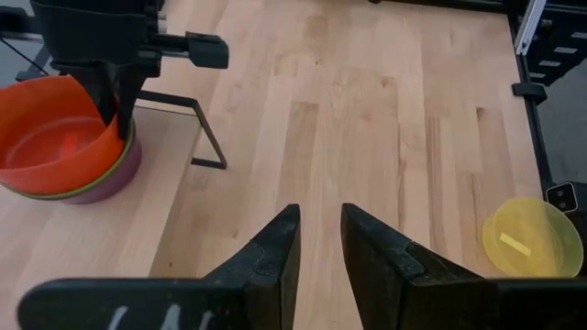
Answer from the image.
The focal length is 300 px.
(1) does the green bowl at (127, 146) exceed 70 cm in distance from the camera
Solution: Nope
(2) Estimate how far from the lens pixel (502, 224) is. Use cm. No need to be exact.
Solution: Approx. 44 cm
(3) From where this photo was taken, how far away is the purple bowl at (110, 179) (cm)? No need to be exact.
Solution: Approx. 28 cm
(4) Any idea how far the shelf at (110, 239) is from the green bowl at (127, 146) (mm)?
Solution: Approx. 93 mm
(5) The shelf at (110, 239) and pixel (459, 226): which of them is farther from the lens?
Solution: Pixel (459, 226)
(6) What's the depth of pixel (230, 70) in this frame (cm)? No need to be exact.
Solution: Approx. 55 cm
